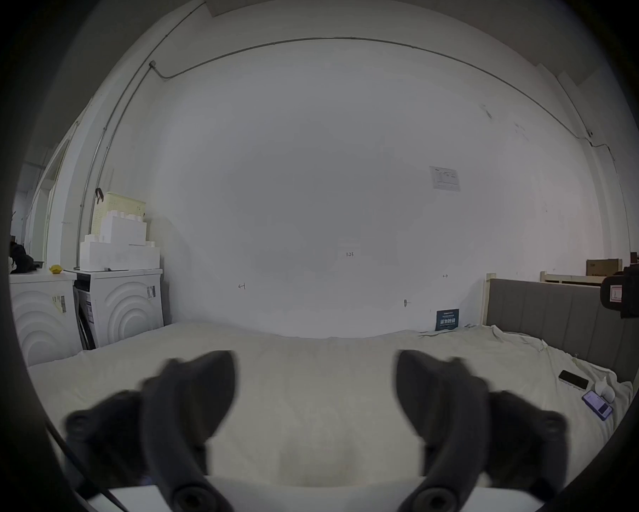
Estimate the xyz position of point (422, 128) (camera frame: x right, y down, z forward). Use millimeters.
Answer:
(737, -909, 1122)

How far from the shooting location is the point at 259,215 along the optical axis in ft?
3.81

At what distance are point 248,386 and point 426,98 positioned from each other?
81.48 inches

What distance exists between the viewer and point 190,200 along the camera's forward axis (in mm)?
1204

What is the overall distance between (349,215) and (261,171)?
2.045ft

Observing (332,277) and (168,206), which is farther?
(168,206)

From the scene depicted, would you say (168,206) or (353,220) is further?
(168,206)

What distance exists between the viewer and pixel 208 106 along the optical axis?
1.24 metres

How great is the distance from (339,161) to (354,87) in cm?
71.5

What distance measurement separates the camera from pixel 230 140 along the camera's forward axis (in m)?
1.20

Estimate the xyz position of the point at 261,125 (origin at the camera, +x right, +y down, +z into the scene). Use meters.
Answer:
(-0.403, -0.926, 1.189)

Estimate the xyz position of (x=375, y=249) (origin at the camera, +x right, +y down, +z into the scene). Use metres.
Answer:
(0.321, -0.035, 1.114)

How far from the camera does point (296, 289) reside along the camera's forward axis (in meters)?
1.13

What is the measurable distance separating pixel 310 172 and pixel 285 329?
0.95 m

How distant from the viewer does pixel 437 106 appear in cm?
111.7

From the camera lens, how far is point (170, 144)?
1254 mm

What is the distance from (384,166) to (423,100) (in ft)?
2.58

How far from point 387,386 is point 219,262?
1.12 metres

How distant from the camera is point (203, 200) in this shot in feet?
3.92

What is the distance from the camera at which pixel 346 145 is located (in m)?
1.15
